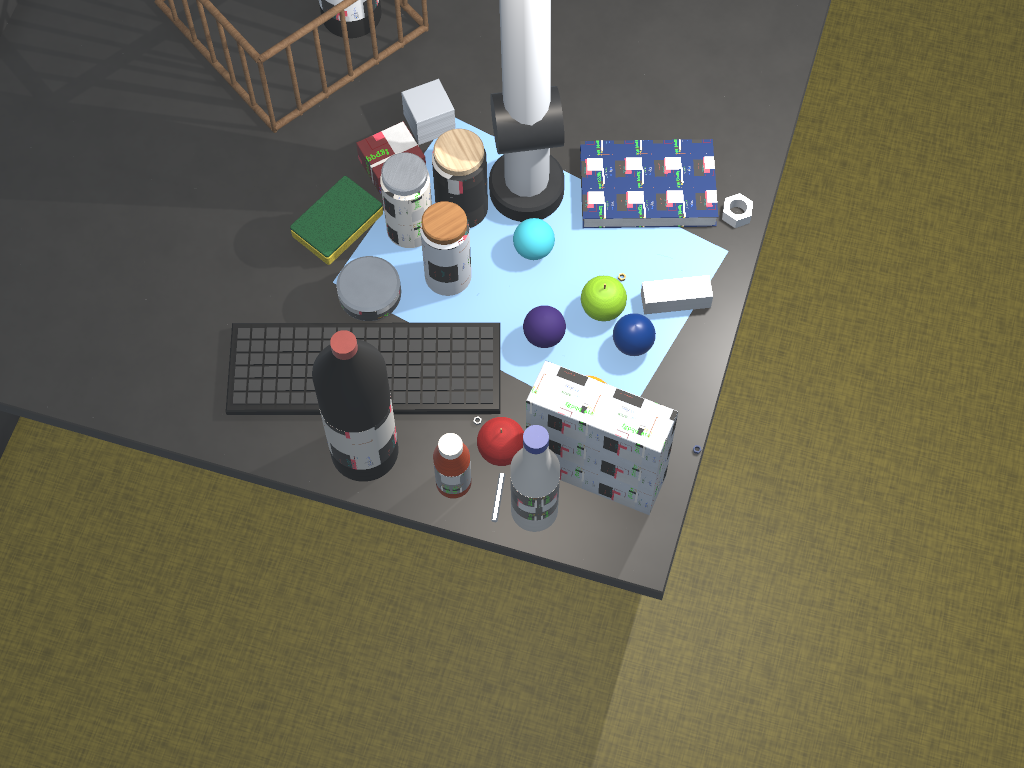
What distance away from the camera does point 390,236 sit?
244.7 cm

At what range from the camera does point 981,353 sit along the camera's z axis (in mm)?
3104

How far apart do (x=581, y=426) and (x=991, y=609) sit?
1.083 meters

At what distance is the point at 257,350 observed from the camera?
7.780 ft

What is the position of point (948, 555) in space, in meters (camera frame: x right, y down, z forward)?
(0.716, 0.281, 2.945)

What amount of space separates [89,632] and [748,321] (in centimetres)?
123.0

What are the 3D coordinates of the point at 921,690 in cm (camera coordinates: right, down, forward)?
(65.0, 48.6, 284.7)

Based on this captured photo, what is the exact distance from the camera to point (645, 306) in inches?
94.12

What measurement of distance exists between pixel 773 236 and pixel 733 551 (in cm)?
60.5

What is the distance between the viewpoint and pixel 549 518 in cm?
225.4

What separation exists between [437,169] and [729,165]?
1.420 ft

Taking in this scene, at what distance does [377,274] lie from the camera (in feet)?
7.872

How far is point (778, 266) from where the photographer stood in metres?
3.179

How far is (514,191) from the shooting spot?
2.448 m

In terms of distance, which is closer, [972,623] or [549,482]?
[549,482]

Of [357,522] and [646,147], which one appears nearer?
[646,147]

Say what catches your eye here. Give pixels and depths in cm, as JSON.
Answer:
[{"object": "cube", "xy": [428, 111], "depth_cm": 248.6}, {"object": "bottle", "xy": [535, 482], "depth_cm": 214.3}]
